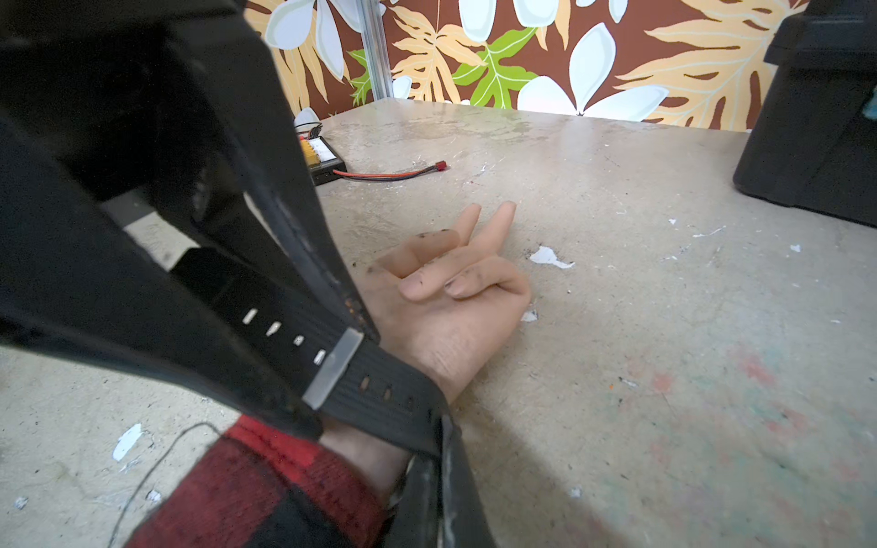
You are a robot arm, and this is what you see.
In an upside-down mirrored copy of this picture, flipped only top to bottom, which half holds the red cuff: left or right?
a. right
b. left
b.
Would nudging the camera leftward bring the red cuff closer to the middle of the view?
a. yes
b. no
a.
